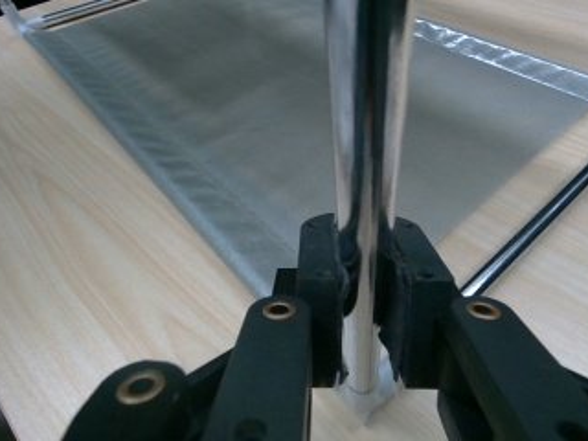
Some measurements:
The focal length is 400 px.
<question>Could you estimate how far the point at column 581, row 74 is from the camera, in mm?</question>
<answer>About 280 mm from the camera.</answer>
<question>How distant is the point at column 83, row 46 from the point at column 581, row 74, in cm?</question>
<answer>42.3 cm</answer>
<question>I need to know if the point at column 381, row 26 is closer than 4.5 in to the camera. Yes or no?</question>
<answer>Yes.</answer>
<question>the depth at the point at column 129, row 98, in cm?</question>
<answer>The depth is 31.2 cm.</answer>
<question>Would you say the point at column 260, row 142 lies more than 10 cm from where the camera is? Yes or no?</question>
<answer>Yes.</answer>
